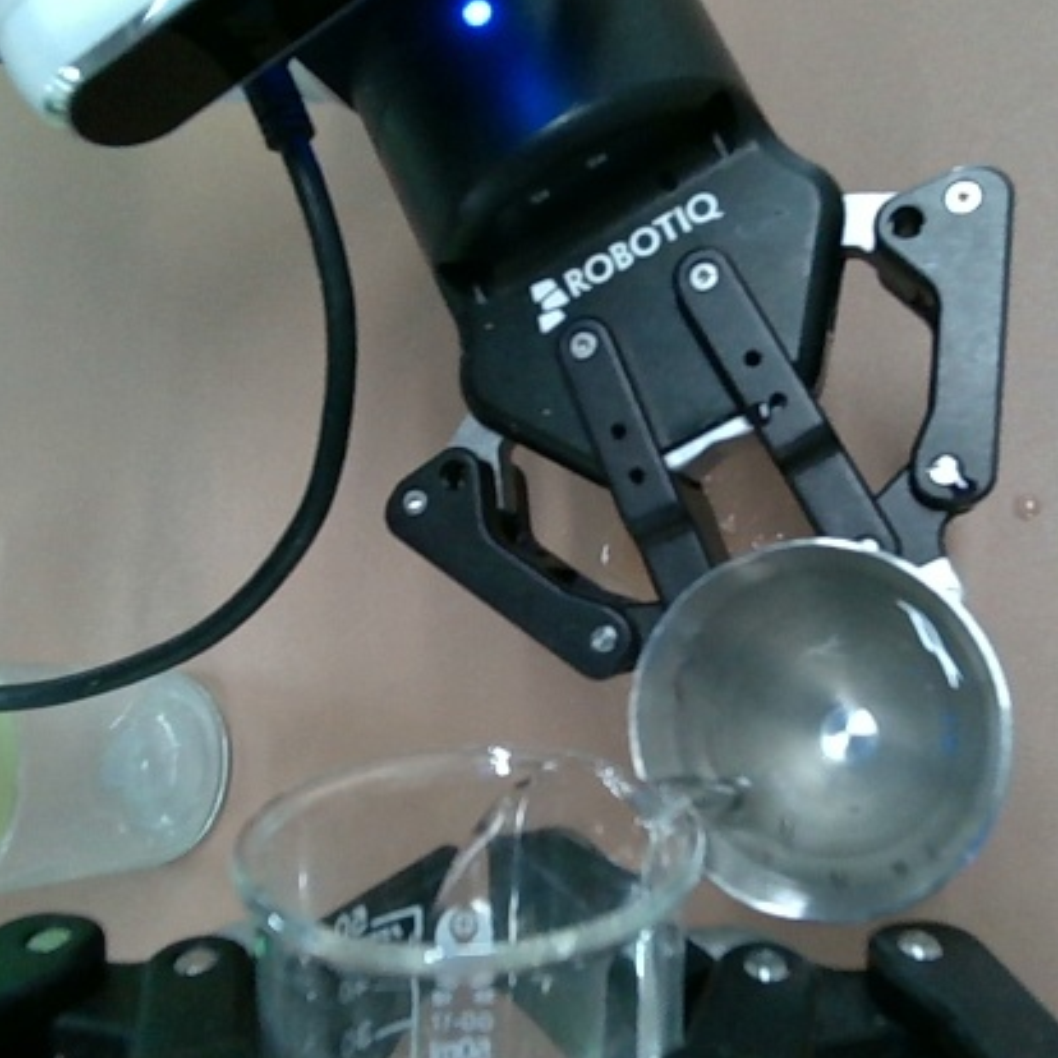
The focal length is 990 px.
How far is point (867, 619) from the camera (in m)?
0.12
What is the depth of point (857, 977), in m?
0.11
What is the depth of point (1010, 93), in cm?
28.5
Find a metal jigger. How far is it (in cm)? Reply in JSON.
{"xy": [821, 691], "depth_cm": 12.7}
